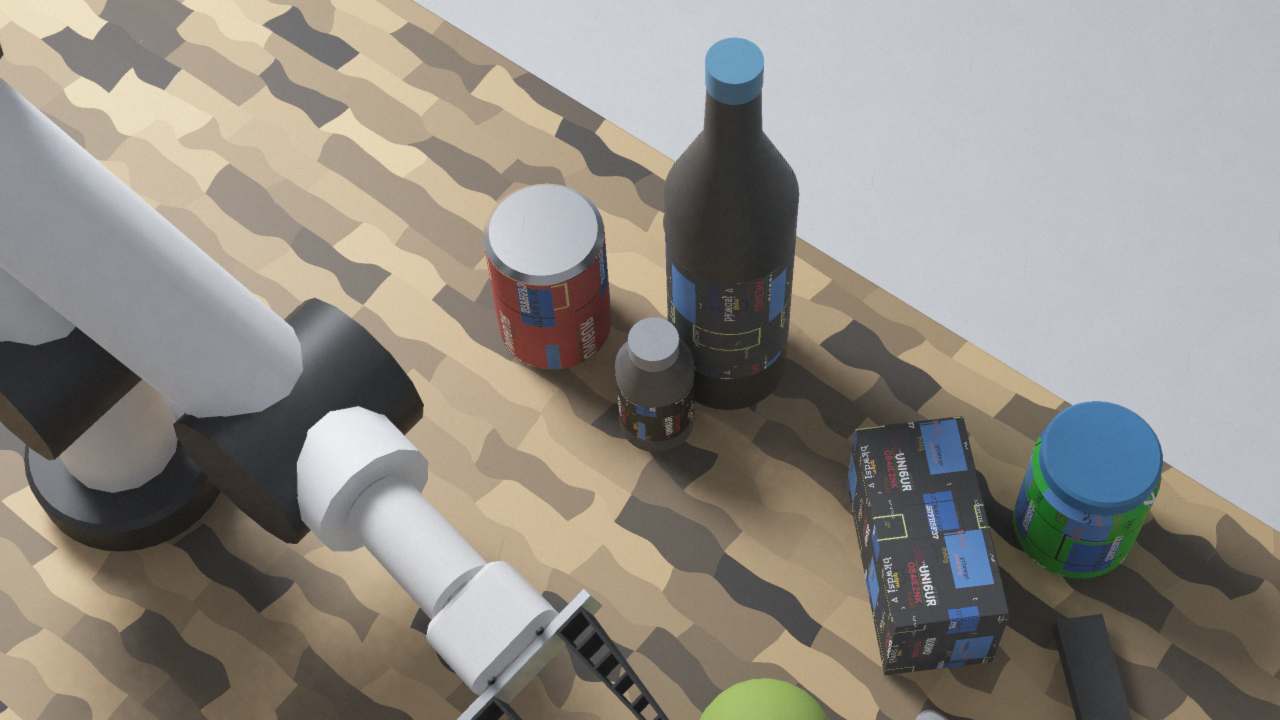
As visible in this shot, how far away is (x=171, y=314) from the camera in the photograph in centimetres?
93.6

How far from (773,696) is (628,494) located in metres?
0.191

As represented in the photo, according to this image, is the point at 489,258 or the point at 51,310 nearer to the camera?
the point at 51,310

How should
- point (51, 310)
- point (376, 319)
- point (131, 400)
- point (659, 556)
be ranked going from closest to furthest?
point (51, 310), point (131, 400), point (659, 556), point (376, 319)

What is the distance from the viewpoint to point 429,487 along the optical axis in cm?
115.6

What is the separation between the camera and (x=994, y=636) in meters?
1.050

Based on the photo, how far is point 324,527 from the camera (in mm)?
969

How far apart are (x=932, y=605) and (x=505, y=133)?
47.3 centimetres

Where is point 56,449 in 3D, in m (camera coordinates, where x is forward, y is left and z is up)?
(1.010, 0.319, -0.049)

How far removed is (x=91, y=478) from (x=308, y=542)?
0.443 ft

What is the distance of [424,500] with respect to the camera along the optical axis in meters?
0.972

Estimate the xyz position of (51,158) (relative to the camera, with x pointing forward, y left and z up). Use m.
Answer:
(0.897, 0.286, 0.098)

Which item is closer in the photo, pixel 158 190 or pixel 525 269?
pixel 525 269

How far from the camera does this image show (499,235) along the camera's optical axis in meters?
1.117

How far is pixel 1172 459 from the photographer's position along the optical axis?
1953mm

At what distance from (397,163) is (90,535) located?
33.6cm

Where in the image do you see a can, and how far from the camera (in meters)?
[549, 275], 1.102 meters

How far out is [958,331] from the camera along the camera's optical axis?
203.9 centimetres
